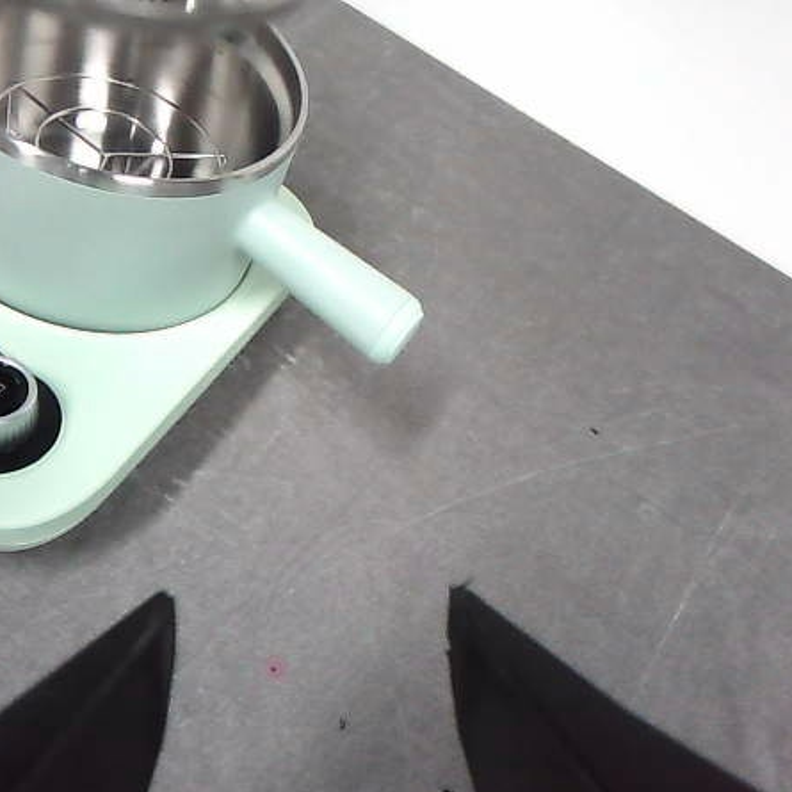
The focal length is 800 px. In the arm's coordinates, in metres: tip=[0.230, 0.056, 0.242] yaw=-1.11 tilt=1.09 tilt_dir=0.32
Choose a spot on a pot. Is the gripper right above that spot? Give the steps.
Pot: at (88, 187)
Spot straight below the gripper: below the picture
Offset right in the picture ≈ -0.064 m
Offset up in the picture ≈ 0.189 m
Picture right, in the arm's axes = (cos(yaw), sin(yaw)) = (cos(-1.11), sin(-1.11)) = (0.445, -0.896)
Picture up, in the arm's axes = (-sin(yaw), cos(yaw)) = (0.896, 0.445)
Move = offset right × picture right + offset up × picture up = -0.064 × (0.445, -0.896) + 0.189 × (0.896, 0.445) = (0.141, 0.141) m
New position = tip + move = (0.230, 0.056) + (0.141, 0.141) = (0.371, 0.197) m
Distance to move = √(0.141² + 0.141²) = 0.199 m
Lined up (within 0.02 m)? 0.199 ≥ 0.02, so no
